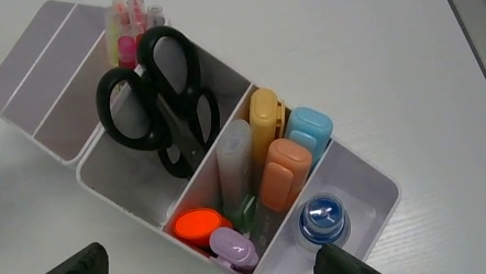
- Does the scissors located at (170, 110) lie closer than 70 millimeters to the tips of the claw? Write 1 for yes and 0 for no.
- 0
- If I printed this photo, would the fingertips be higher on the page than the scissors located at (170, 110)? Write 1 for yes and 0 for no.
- 0.
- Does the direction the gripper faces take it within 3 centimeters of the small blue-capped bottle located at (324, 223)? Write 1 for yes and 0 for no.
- 0
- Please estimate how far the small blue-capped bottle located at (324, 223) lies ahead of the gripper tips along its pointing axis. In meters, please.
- 0.028 meters in the pointing direction.
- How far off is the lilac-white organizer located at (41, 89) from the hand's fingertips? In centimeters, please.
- That's about 20.4 centimeters.
